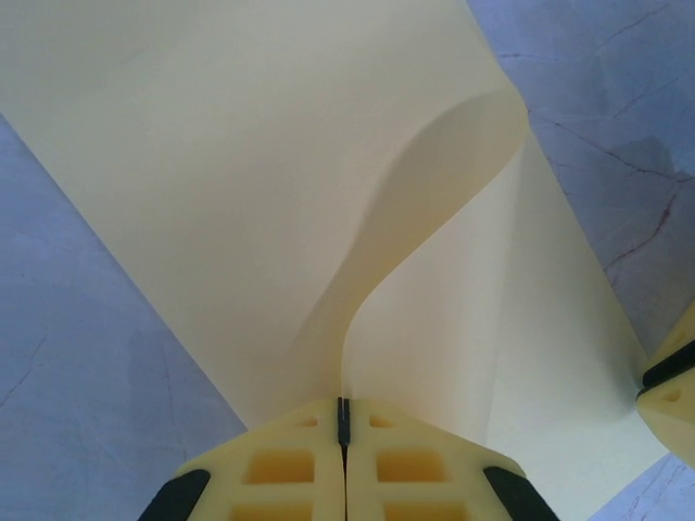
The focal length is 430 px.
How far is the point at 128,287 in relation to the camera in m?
0.088

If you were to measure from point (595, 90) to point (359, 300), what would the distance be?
0.080m

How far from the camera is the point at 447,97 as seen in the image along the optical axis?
98 millimetres

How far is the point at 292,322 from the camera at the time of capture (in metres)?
0.095

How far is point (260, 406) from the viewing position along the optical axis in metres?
0.096

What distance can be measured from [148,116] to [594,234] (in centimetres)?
11.0

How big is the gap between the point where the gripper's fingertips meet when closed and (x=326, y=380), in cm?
1.1

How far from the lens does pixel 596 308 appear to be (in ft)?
0.368

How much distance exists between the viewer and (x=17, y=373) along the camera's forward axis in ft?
0.278

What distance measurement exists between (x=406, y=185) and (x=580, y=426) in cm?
8.1

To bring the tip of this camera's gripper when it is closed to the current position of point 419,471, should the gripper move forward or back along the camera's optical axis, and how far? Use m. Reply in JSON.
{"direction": "back", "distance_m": 0.023}

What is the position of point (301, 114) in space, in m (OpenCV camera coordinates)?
(-0.009, -0.032, 0.092)

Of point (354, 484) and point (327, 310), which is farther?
point (327, 310)

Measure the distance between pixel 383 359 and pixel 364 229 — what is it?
1.23 inches

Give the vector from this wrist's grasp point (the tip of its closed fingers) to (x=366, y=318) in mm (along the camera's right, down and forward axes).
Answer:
(5, -22, 6)

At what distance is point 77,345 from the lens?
0.284ft

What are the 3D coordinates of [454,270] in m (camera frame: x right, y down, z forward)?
(0.027, 0.002, 0.102)

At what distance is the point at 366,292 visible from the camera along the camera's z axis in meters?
0.098

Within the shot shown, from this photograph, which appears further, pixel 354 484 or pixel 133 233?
pixel 133 233

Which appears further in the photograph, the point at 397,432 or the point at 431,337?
the point at 431,337

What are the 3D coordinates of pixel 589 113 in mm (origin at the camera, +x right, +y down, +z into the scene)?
(62, -37, 106)

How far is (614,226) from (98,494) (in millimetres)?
139

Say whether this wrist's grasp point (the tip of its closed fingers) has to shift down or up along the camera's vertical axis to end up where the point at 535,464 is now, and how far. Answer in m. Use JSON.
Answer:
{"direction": "down", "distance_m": 0.019}

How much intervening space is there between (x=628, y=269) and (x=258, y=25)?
0.361 ft

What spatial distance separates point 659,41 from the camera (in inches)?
4.28
